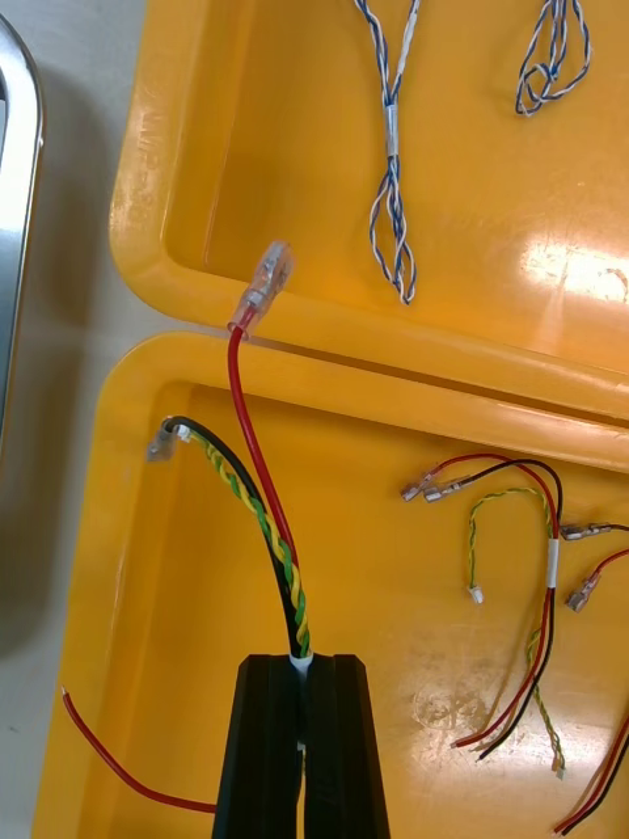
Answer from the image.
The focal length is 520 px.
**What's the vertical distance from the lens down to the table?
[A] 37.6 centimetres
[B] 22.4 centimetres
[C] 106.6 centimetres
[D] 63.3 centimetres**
B

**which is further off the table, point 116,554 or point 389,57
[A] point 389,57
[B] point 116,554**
B

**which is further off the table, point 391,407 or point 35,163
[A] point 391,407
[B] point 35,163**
A

